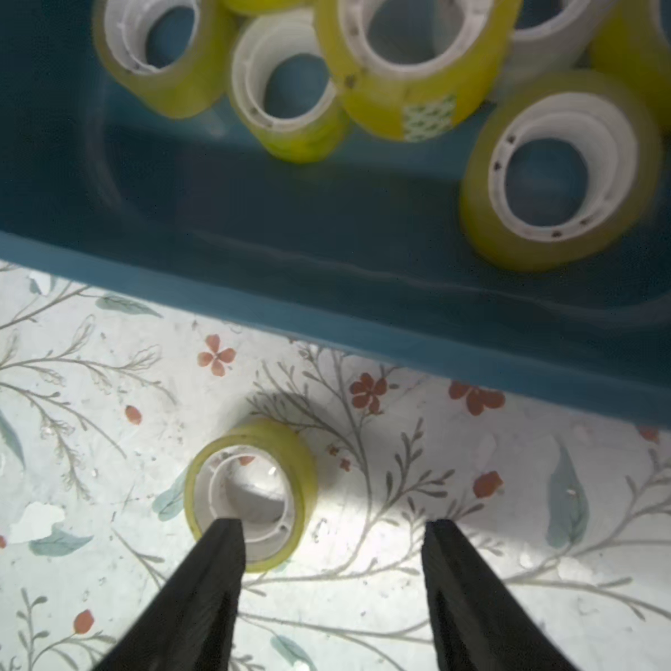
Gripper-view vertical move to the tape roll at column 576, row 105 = Up.
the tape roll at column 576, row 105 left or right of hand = Right.
